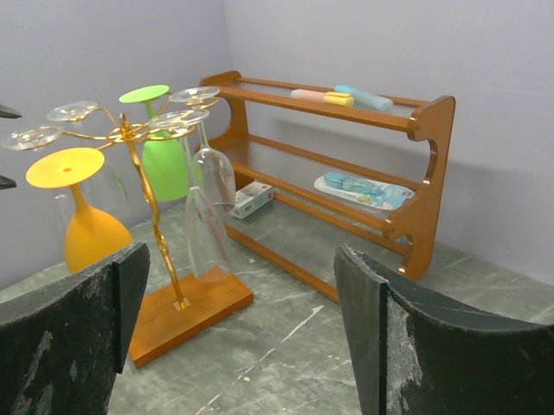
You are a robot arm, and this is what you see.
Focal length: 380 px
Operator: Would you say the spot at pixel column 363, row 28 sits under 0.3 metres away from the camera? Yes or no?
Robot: No.
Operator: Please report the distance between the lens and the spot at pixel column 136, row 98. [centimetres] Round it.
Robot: Roughly 53 centimetres.
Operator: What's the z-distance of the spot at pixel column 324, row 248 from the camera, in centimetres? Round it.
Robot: 75 centimetres, roughly.
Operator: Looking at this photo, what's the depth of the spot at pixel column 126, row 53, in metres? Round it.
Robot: It's roughly 0.78 metres from the lens.
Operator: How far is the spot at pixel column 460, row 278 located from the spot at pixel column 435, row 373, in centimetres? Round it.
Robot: It comes to 65 centimetres.
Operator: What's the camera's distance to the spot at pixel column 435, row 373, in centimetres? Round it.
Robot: About 7 centimetres from the camera.
